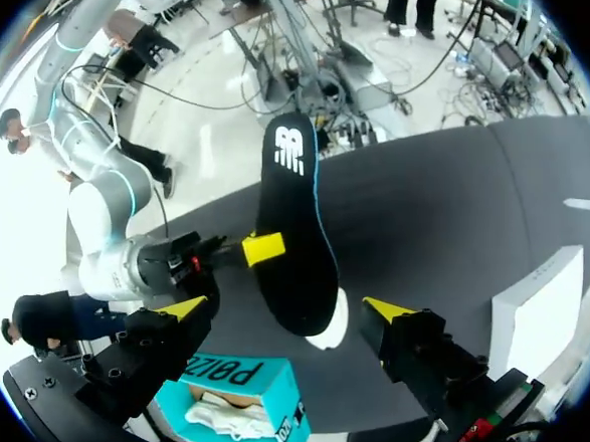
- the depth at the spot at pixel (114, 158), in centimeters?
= 27.3
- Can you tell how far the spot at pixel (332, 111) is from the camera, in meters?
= 1.108
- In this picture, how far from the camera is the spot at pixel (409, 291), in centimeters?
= 37.1
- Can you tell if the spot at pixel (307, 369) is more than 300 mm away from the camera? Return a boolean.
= true
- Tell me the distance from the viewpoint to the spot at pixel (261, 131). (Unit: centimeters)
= 140.0
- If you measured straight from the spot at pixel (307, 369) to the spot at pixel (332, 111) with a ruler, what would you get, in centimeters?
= 122.3
